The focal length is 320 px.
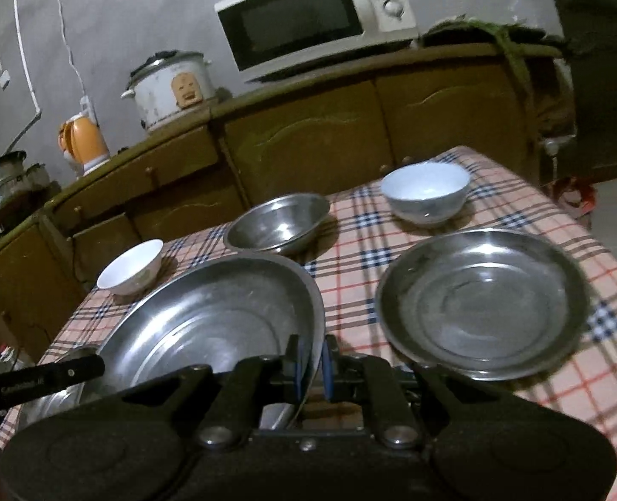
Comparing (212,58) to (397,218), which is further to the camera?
(212,58)

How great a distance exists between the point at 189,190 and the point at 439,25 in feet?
2.755

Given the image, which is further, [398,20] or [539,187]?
[539,187]

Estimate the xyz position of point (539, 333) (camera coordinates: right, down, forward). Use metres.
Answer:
(0.200, 0.069, 0.214)

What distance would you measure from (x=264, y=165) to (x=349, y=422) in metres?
0.649

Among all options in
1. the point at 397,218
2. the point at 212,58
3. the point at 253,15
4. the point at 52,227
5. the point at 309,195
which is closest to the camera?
the point at 397,218

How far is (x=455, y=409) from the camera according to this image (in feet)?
0.193

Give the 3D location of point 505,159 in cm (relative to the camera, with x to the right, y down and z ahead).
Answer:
(49.5, -23.5, 66.2)

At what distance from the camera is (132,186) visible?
0.787 meters

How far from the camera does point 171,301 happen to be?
0.766 ft

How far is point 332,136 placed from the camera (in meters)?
0.697

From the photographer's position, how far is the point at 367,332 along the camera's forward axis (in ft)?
0.971

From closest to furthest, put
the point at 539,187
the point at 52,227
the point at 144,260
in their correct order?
1. the point at 144,260
2. the point at 539,187
3. the point at 52,227

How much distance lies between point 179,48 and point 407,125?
0.985 meters

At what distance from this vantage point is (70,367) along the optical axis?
0.138 m

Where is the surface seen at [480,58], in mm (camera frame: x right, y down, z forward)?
(391, -445, 548)

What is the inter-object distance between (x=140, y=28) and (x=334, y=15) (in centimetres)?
93.4

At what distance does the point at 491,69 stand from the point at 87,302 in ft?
3.430

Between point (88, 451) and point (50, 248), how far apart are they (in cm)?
127.0

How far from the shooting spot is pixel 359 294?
1.150 feet

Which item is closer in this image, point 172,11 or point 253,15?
point 253,15

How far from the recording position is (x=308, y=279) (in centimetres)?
18.1

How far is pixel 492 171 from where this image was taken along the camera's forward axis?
48.7 centimetres
